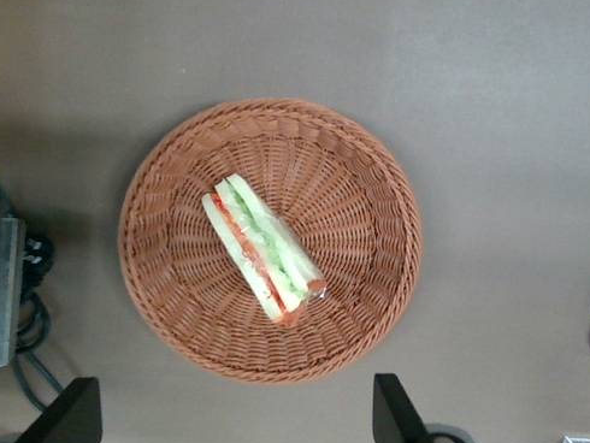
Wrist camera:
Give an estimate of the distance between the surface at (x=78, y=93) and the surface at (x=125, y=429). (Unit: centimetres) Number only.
39.6
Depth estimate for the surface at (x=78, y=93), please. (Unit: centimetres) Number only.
46.3
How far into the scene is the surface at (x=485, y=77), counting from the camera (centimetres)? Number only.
46.6
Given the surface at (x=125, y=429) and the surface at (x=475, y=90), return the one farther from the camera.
surface at (x=125, y=429)
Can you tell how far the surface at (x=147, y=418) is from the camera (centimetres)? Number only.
56.7
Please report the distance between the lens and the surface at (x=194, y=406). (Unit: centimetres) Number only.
56.4
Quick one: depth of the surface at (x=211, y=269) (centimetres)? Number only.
50.0
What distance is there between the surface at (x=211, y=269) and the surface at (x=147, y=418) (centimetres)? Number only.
22.0
